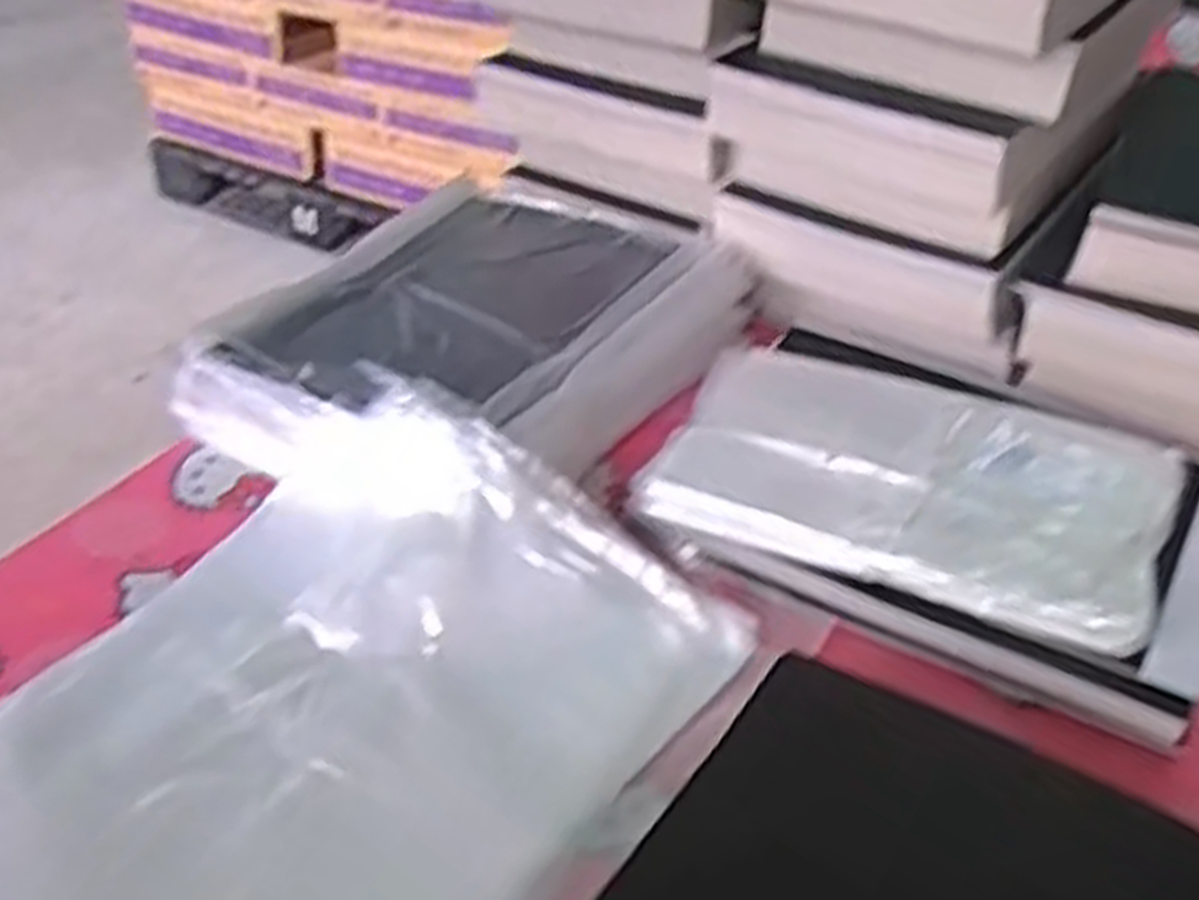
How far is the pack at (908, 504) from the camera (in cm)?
91.1
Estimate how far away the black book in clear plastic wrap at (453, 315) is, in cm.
103.7
